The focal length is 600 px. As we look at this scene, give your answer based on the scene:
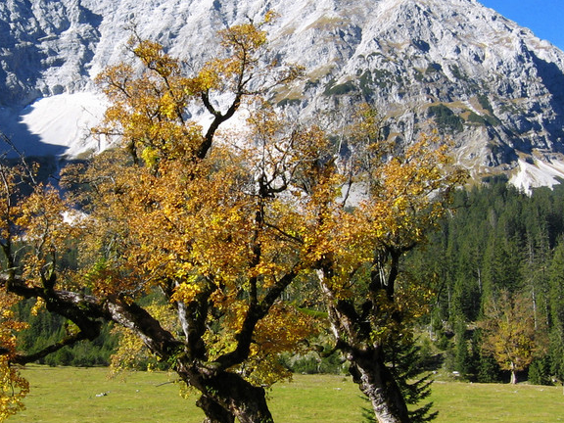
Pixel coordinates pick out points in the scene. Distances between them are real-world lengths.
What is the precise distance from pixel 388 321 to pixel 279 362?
4904mm

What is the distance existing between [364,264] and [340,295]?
442 centimetres

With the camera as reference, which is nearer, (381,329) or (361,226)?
(361,226)

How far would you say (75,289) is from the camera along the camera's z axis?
20.3 meters

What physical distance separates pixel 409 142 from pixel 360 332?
7821mm

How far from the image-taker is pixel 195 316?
21180mm

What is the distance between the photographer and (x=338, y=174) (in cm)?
2167

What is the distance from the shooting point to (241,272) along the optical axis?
60.2 ft

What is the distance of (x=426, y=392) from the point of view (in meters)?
31.1

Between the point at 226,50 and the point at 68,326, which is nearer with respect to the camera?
the point at 68,326

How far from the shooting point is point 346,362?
85.4 ft

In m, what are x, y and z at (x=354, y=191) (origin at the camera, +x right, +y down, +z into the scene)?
(2.81, -0.80, 23.97)

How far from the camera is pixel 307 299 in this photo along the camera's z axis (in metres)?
25.5

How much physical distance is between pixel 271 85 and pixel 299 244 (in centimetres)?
778

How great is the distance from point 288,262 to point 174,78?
28.9 feet

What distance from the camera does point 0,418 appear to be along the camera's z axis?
17014 mm

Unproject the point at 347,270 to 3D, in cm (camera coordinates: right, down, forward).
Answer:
(222, 205, 2127)

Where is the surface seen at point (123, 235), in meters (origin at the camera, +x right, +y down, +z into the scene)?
(-5.61, 0.85, 20.75)

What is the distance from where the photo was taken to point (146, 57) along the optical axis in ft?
75.0

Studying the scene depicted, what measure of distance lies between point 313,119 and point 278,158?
2890 mm

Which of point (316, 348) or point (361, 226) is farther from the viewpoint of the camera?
point (316, 348)
